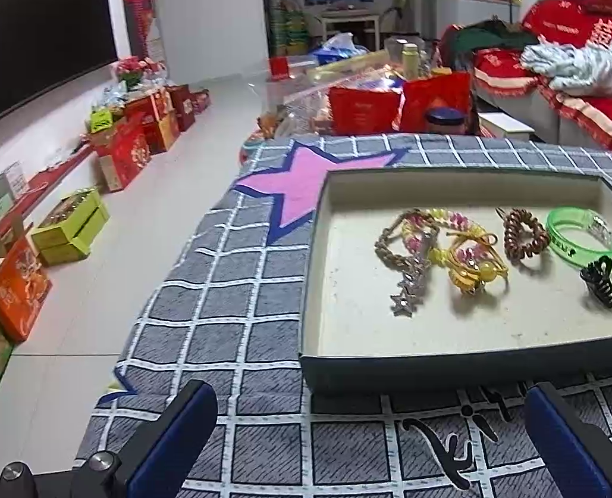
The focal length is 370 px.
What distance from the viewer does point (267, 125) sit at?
94.3 centimetres

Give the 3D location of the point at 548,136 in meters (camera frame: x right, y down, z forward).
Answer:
(1.131, -0.572, 1.428)

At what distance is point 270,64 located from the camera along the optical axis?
33.33 inches

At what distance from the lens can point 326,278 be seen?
0.268 metres

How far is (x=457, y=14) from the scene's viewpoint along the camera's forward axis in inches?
142.47

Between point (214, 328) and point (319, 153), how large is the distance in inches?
11.59

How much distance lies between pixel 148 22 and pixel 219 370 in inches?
154.58

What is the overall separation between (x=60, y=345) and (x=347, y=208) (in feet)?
3.965

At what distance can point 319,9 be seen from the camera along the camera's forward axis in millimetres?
4890

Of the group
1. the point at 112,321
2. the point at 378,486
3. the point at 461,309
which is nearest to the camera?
the point at 378,486

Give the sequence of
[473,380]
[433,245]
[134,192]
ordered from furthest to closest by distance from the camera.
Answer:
[134,192] > [433,245] > [473,380]

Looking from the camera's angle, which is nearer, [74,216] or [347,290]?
[347,290]

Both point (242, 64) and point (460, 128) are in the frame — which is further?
point (242, 64)

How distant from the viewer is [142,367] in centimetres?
22.3

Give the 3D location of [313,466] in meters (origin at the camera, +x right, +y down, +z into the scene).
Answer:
(0.000, 0.106, 0.159)

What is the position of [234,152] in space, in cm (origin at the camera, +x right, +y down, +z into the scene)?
(-44.2, -58.2, 214.6)

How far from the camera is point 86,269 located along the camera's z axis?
4.555ft

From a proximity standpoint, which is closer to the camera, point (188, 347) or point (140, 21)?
point (188, 347)

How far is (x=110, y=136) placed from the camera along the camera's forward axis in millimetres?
1875

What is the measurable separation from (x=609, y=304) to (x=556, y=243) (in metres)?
0.070

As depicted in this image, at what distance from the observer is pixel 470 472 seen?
13.9 cm

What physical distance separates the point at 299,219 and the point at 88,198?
5.348ft

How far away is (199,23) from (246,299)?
4.840 metres
